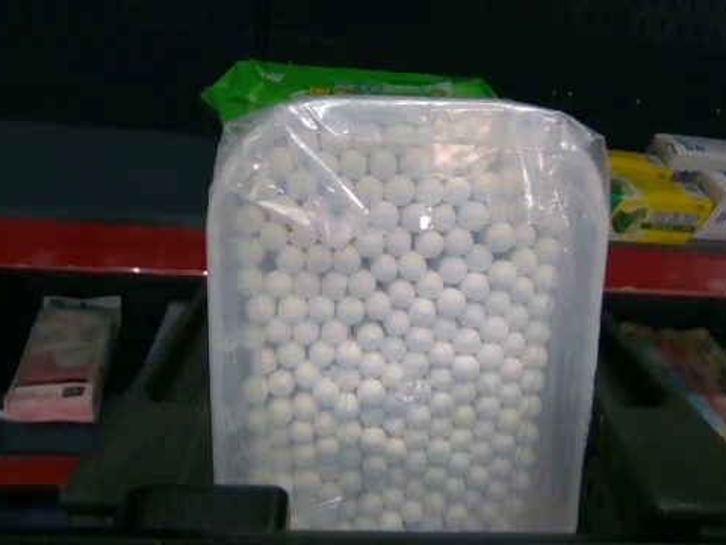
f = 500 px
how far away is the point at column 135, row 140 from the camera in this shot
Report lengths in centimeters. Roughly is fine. 46
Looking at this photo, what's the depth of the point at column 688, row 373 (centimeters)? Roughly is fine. 86
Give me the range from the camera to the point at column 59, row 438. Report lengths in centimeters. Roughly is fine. 66
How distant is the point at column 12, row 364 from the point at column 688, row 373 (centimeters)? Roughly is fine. 109
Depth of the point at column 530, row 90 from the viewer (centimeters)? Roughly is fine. 66
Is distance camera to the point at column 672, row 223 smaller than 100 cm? yes
